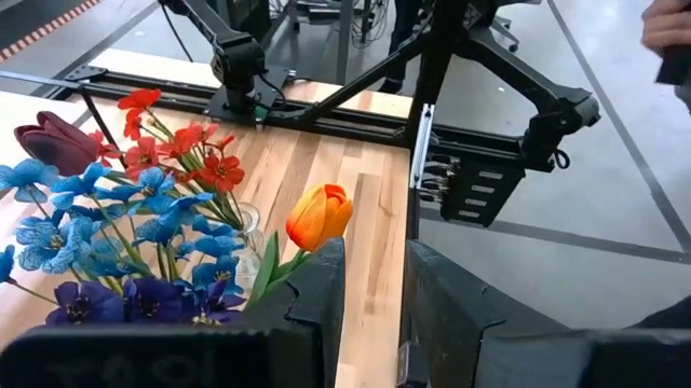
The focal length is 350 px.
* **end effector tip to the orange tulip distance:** 9 cm
